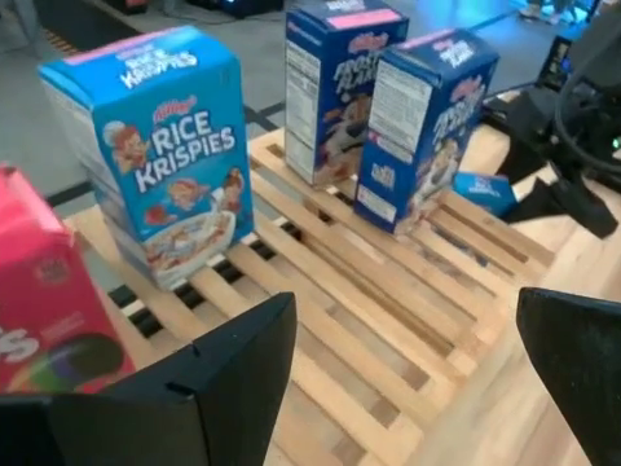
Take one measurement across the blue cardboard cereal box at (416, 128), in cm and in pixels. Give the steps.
Physical size ≈ 13.0 cm
Endpoints: (384, 228), (448, 30)
Apparent size = √((448 − 384)² + (228 − 30)²) = 208 px
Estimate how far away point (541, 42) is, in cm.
321.6
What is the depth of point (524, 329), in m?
0.103
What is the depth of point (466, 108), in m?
0.252
